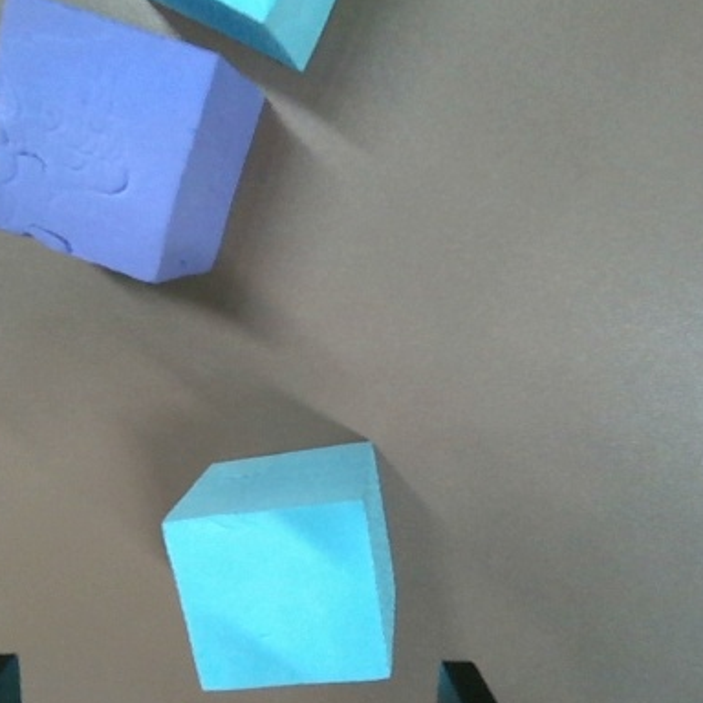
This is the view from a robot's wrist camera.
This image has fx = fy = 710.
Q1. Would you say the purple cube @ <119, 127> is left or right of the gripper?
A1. left

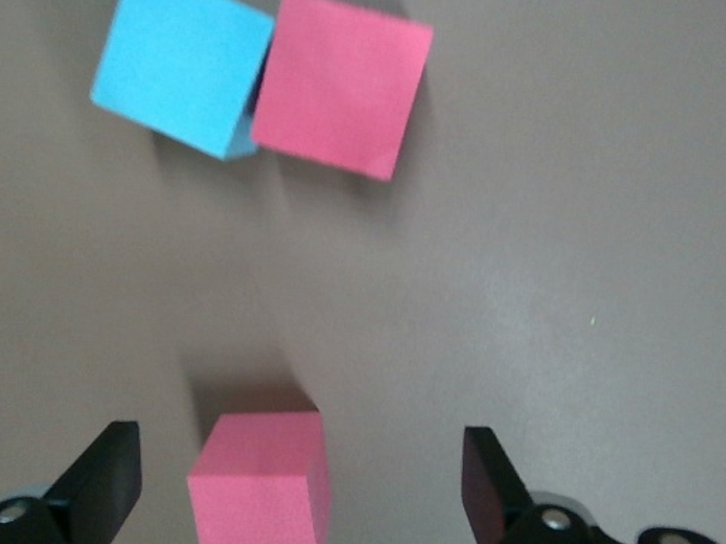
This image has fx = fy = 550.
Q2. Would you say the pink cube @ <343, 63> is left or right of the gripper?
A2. right

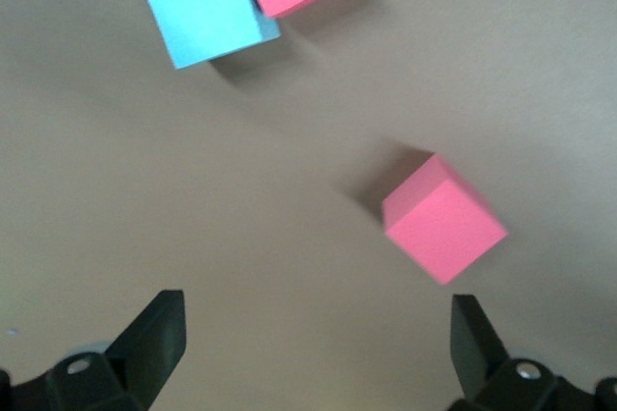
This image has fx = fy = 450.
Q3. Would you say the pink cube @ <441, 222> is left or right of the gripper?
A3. right

